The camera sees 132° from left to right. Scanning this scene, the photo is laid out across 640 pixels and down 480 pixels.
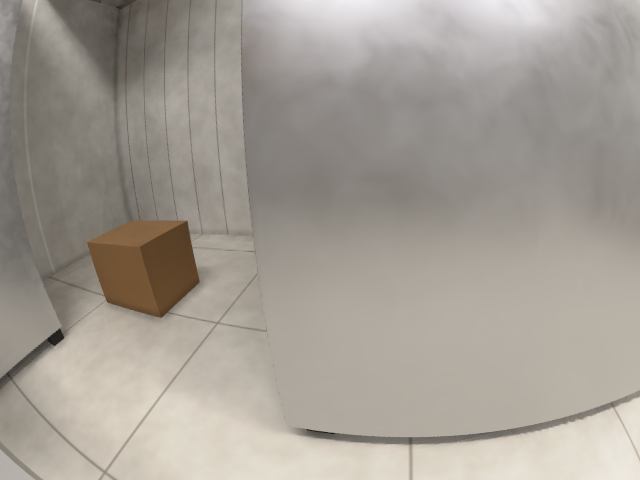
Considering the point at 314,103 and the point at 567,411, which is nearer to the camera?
the point at 314,103

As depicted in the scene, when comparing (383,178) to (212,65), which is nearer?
(383,178)

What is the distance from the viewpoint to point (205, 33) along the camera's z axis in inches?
48.95

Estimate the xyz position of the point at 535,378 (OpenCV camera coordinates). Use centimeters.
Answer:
(34.9, 22.4, 31.3)

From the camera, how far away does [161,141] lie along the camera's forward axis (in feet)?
5.068

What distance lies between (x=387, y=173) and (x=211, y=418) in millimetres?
617

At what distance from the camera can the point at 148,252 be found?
80.3 centimetres

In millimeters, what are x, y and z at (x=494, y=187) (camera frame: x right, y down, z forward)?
(178, -53, 240)

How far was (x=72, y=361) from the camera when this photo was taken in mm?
582

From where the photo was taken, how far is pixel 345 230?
0.288 meters

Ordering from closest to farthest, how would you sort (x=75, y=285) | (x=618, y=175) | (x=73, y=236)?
(x=618, y=175)
(x=75, y=285)
(x=73, y=236)

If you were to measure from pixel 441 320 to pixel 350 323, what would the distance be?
0.113 metres

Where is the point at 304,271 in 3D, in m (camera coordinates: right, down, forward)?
(-0.018, 0.036, 0.314)

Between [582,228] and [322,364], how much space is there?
1.282ft

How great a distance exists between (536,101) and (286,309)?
377mm

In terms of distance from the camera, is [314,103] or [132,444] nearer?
[314,103]

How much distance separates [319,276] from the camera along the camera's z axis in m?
0.313

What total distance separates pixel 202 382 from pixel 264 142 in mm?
630

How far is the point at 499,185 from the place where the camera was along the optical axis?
23.8cm

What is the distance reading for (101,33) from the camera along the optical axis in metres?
1.143

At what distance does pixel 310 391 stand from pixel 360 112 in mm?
393

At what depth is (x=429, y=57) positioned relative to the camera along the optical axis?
20.9 centimetres

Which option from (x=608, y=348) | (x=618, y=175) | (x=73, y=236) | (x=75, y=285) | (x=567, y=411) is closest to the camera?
(x=618, y=175)
